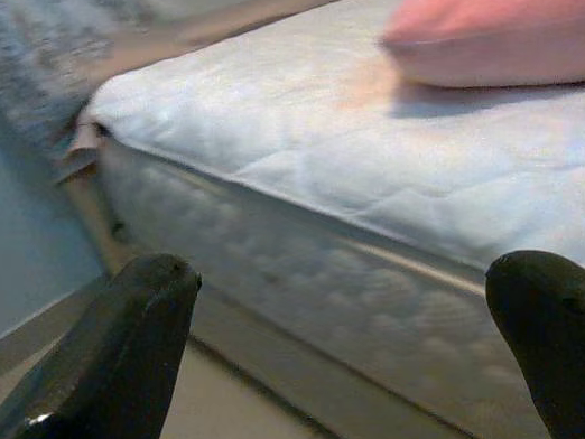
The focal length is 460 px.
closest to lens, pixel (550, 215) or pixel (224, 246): pixel (550, 215)
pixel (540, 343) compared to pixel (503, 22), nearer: pixel (540, 343)
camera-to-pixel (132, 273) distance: 8.4 cm
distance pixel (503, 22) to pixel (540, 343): 49.1 cm
